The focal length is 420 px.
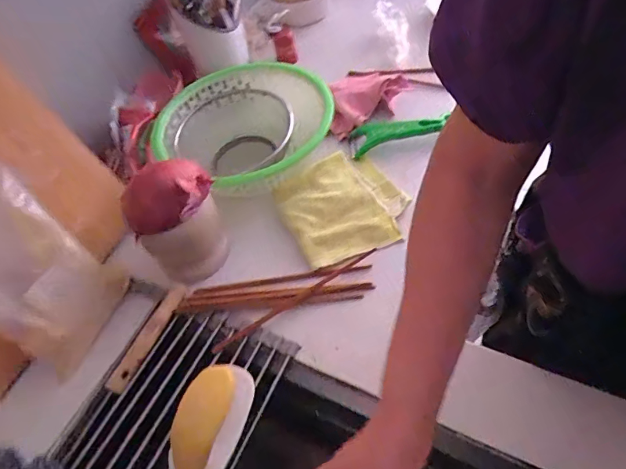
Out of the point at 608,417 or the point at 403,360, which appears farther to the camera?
the point at 608,417

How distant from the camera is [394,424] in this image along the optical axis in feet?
1.071

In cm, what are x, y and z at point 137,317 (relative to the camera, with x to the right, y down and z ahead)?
(-23.5, 11.0, 56.2)

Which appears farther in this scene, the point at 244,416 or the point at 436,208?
the point at 244,416

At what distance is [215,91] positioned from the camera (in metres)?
0.725

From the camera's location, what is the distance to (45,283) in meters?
0.499

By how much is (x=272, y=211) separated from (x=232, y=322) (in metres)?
0.168

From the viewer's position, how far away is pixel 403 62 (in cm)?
82.2

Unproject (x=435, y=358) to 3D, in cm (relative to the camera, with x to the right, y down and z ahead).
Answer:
(9.9, 10.1, 34.2)

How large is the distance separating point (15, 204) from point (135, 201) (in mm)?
162

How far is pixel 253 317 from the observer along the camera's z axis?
0.519 metres

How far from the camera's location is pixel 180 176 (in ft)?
1.587

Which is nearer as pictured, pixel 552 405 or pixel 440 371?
pixel 440 371

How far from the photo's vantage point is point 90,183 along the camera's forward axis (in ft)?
1.894

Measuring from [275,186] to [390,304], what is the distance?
0.241m

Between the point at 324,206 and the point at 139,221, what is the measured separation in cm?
24.7

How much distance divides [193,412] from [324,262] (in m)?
0.239

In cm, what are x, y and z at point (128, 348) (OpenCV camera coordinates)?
(-22.4, 13.8, 51.0)

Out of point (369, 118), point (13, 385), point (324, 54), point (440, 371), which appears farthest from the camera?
point (324, 54)

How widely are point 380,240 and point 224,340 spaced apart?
0.784ft

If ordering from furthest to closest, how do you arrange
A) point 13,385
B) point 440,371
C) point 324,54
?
point 324,54 → point 13,385 → point 440,371

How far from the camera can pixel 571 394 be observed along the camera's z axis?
0.531 meters

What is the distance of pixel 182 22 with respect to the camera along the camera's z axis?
756 mm
